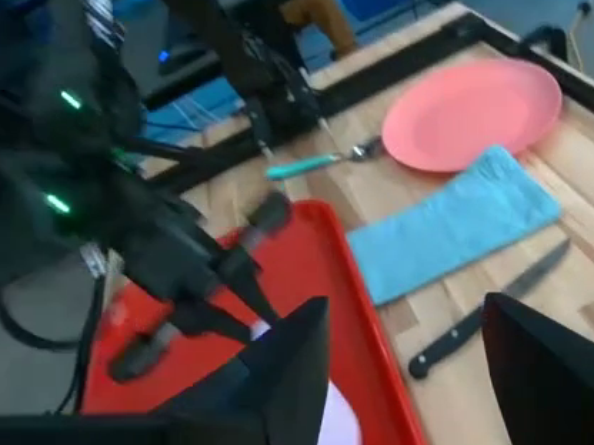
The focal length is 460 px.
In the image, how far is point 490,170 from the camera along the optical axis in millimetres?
532

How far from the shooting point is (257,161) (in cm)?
80.8

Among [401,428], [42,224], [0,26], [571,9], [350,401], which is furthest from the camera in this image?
[0,26]

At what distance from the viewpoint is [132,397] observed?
0.560 meters

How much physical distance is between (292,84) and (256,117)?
93 mm

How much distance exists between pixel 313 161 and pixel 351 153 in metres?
0.062

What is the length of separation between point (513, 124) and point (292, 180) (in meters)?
0.332

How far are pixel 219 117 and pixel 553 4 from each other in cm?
233.9

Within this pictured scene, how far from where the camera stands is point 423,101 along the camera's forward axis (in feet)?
2.332

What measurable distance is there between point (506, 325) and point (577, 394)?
0.024 meters

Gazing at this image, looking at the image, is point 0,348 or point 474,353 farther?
point 0,348

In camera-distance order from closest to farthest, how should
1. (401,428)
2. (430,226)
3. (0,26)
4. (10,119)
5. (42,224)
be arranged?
(42,224) < (401,428) < (430,226) < (10,119) < (0,26)

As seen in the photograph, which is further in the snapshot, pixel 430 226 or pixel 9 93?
pixel 9 93

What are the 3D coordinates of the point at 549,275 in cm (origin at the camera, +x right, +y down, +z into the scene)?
(24.8, 5.3, 42.6)

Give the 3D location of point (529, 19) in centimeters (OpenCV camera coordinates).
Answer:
(127.6, -112.5, 241.8)

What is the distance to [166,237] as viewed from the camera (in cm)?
32.4

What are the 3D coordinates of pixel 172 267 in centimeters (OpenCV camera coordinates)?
(-8.2, 3.0, 32.4)

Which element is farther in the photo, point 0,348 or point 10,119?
point 0,348

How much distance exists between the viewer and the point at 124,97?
0.379 metres

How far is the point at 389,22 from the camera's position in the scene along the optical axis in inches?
132.85

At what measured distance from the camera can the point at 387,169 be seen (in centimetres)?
64.6

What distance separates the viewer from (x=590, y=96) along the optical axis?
0.550m

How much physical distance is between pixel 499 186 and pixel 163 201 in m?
0.367
